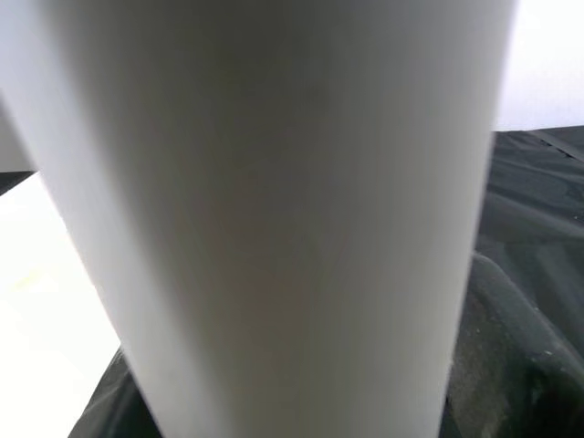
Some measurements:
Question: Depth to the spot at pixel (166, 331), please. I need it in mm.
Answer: 48 millimeters

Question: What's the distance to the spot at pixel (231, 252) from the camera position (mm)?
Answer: 42 millimeters

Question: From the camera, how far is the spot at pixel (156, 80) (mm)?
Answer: 37 millimeters

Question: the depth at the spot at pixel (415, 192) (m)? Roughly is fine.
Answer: 0.05 meters

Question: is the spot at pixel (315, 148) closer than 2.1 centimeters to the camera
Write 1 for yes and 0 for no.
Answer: 0

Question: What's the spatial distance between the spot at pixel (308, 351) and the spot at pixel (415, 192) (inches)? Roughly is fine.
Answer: 1 inch

